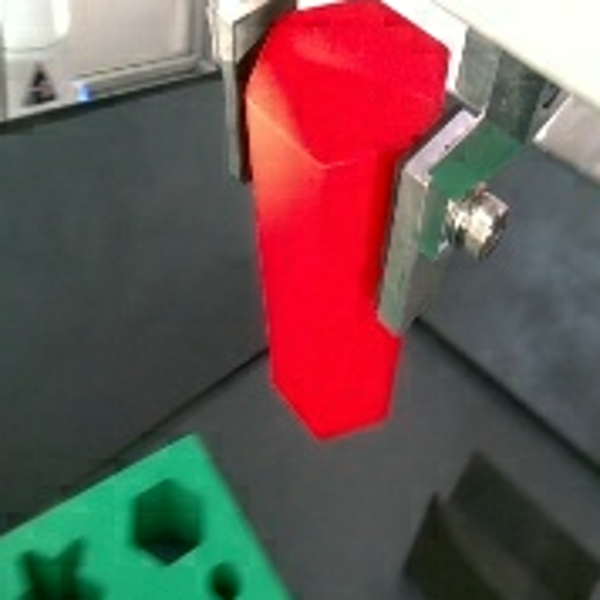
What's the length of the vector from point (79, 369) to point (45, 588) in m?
0.128
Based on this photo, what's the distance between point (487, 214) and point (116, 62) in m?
0.981
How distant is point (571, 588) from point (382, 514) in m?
0.155
